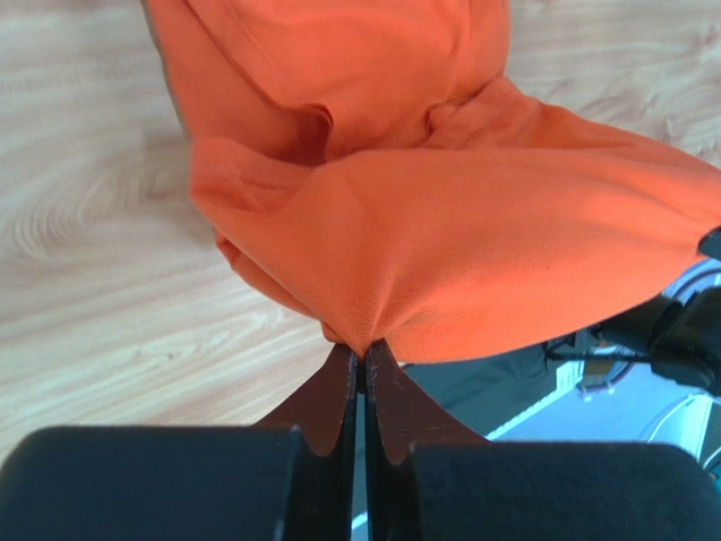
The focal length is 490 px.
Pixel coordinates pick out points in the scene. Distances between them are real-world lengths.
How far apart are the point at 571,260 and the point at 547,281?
0.013 meters

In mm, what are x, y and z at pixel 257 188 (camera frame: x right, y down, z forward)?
(-50, -40, 238)

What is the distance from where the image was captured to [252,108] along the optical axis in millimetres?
259

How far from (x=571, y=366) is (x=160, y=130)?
0.451m

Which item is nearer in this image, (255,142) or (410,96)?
(255,142)

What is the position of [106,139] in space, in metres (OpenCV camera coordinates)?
(-0.121, -0.062, 0.233)

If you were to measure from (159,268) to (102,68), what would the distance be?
10.0 cm

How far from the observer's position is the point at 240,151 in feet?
0.756

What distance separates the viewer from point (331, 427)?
75 mm

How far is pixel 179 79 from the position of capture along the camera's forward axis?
0.784ft

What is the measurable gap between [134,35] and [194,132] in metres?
0.049

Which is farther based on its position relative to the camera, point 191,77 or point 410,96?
point 410,96

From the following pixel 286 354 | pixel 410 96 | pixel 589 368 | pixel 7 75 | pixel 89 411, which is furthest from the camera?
pixel 589 368

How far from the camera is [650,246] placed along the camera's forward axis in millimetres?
213

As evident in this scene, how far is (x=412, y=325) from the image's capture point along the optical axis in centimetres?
15.4

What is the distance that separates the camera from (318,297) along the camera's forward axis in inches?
5.63

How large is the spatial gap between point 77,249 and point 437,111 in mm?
215

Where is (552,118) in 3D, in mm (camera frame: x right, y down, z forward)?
(122, -97, 309)

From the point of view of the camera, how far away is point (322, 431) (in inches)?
2.86

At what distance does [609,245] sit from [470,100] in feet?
0.510

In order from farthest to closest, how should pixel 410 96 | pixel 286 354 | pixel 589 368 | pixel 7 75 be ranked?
pixel 589 368 → pixel 286 354 → pixel 410 96 → pixel 7 75

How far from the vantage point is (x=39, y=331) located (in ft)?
0.792

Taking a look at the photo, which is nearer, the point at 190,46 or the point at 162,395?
the point at 190,46
